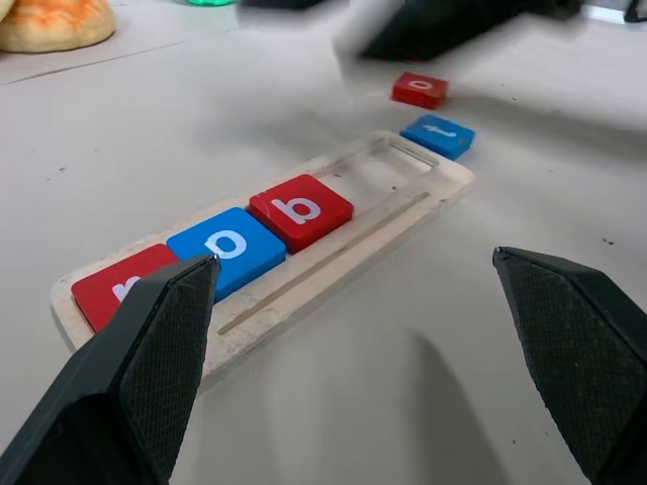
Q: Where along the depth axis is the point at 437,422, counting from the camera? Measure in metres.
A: 0.111 m
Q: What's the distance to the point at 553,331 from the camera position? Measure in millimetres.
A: 79 mm
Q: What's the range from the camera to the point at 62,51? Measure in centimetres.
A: 30.9 cm
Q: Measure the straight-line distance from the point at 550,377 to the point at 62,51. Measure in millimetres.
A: 385 mm
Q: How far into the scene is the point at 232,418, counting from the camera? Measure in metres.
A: 0.109 m
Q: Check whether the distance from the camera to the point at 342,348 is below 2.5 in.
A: No
